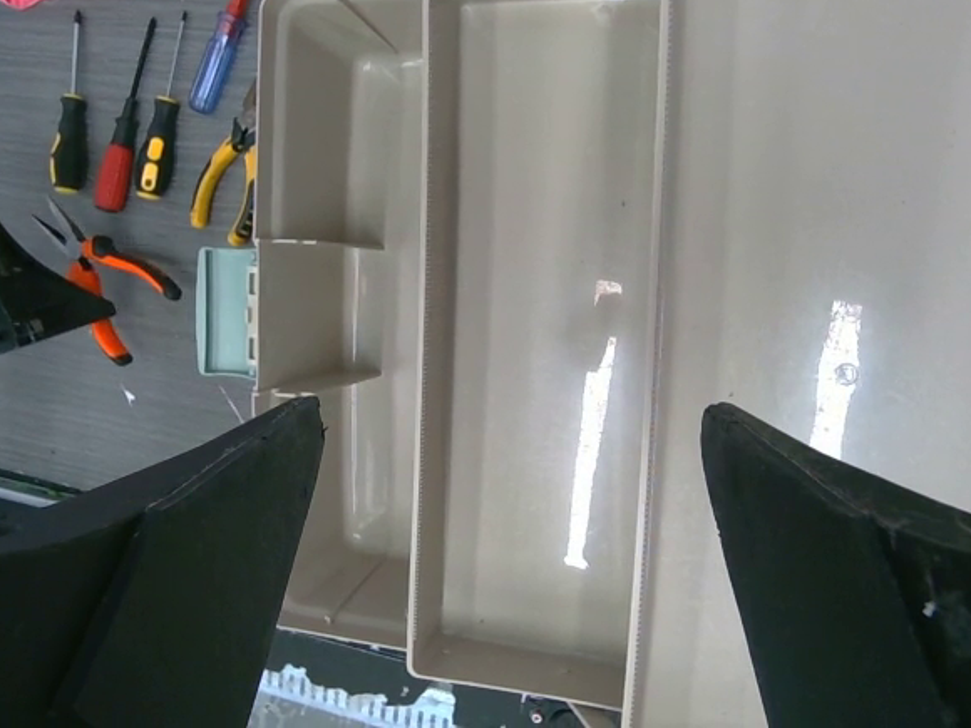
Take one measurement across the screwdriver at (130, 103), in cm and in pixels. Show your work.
Physical size ≈ 16.7 cm
Endpoints: (107, 211), (149, 20)
Apparent size = √((149 - 107)² + (211 - 20)²) = 196 px
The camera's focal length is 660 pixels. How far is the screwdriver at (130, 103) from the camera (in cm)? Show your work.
Depth = focal length × physical size / apparent size = 660 × 16.7 / 196 = 56.2 cm
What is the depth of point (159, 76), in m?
0.557
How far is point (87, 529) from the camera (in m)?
0.074
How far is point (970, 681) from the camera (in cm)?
6.3
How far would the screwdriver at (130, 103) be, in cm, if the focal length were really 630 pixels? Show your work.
Depth = focal length × physical size / apparent size = 630 × 16.7 / 196 = 53.7 cm
